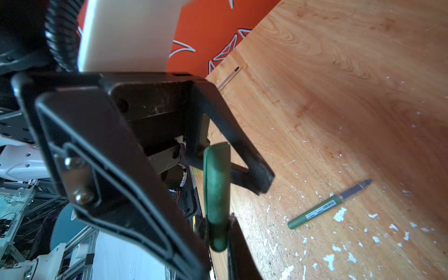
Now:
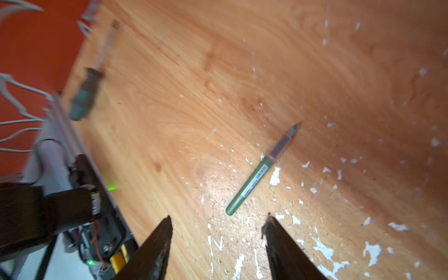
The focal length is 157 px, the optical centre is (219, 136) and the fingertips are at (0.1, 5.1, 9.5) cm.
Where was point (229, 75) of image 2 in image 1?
[317, 126]
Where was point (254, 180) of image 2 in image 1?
[320, 209]
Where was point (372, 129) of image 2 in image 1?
out of view
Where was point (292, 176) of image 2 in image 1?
[357, 220]
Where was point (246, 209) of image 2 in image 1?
[305, 230]
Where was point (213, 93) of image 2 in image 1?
[300, 134]
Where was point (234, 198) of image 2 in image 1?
[296, 217]
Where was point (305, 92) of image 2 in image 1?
[385, 158]
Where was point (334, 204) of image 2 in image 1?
[396, 259]
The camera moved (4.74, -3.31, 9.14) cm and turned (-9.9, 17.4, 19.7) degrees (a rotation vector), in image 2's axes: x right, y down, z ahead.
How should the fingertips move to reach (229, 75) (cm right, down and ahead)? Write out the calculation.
Match in image 1: (317, 126)
Lens distortion: small
Without the rotation = (317, 126) rotated by (9.9, -17.4, -19.7) degrees = (251, 79)
Parallax in x = 251 - 229 = 22 px
Pixels from centre = 251 - 219 = 32 px
Depth = (focal length × move right - pixels from centre × move ahead) / parallax = (157 × 4.74 - 32 × 9.14) / 22 = (744.18 - 292.48) / 22 = 451.7 / 22 = 20.5 cm
Right of the camera ≈ 1.4 cm
Down from the camera ≈ -7.5 cm
From the fingertips = (right, down, depth) - fingertips = (1.4, -7.5, 20.5) - (0.1, 5.1, 9.5) = (1.3, -12.6, 11.0) cm
Between the fingers? no
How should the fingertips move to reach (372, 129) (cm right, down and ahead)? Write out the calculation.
Match in image 1: out of view, so can't triangulate
Depth ≈ 14.3 cm
Right of the camera = (x - centre x) × depth / focal length = (372 - 219) × 14.3 / 157 = 13.9 cm
Down from the camera = (y - centre y) × depth / focal length = (129 - 136) × 14.3 / 157 = -0.6 cm
From the fingertips = (right, down, depth) - fingertips = (13.9, -0.6, 14.3) - (0.1, 5.1, 9.5) = (13.8, -5.7, 4.8) cm
Between the fingers? no
